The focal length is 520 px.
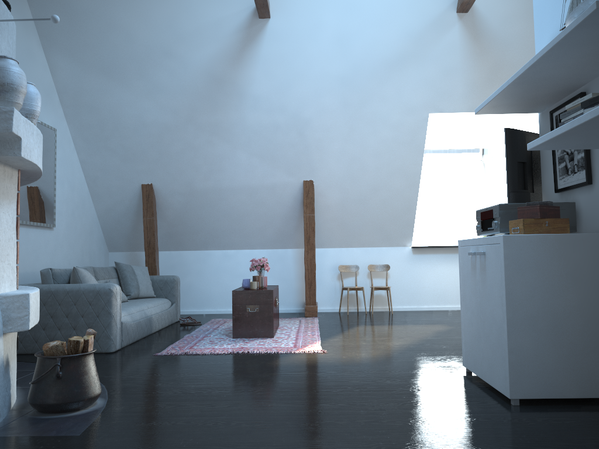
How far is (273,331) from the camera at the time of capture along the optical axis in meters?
5.32

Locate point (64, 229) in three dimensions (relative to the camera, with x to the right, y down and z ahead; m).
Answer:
(-2.93, 0.06, 6.44)

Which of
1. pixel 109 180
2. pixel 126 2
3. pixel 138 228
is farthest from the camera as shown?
pixel 138 228

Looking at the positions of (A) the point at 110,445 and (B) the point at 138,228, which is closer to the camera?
(A) the point at 110,445

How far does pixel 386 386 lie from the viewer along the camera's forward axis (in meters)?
3.26

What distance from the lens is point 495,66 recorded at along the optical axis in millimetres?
6108

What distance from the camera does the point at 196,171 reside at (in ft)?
22.9

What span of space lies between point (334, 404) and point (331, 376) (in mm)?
682

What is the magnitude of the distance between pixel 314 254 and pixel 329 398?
13.8 ft

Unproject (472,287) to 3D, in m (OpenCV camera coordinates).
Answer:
(1.13, 0.41, 3.39)

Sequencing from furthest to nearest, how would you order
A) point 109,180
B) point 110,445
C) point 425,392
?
1. point 109,180
2. point 425,392
3. point 110,445

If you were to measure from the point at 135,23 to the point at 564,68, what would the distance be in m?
4.67

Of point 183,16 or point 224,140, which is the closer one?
point 183,16

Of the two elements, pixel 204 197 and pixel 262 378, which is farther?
pixel 204 197

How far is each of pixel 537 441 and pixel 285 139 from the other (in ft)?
16.5

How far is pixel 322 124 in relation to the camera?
657 cm

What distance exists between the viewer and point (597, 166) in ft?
9.88

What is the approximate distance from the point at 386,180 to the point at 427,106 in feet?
3.78

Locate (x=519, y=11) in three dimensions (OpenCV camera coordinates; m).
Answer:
(2.43, -2.36, 5.74)

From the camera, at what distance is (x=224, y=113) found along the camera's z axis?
21.3 ft

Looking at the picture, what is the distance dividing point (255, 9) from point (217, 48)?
2.08 feet

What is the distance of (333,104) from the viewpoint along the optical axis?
6412mm

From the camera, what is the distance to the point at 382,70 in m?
6.14
